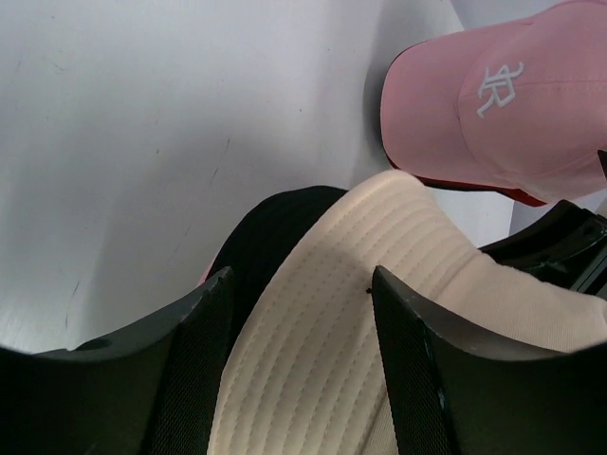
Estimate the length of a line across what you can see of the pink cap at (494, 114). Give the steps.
Physical size ≈ 15.8 cm
Edge pixels: (494, 26), (494, 188)
Apparent size = 188 − 26 = 162 px
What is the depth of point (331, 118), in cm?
36.9
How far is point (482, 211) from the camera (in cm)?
71.1
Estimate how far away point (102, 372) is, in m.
0.053
